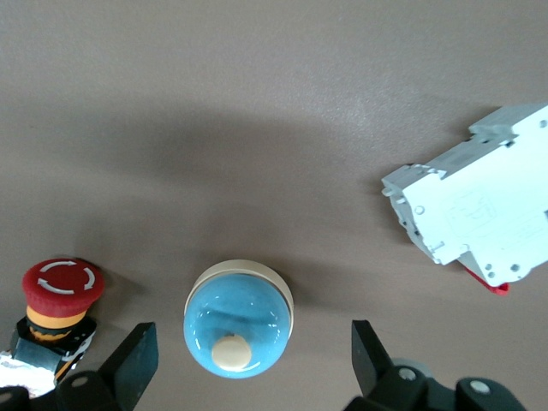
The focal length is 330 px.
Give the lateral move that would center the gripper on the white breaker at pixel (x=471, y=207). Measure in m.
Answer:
It's 0.098 m to the right.
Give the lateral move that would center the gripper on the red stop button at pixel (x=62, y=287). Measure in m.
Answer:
It's 0.101 m to the left.
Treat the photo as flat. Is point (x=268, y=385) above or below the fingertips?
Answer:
In the photo, point (x=268, y=385) is below the fingertips.
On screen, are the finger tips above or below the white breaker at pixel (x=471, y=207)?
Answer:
In the camera image, the finger tips are below the white breaker at pixel (x=471, y=207).
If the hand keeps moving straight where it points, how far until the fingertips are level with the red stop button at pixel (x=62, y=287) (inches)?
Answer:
Around 0.4 in forward.
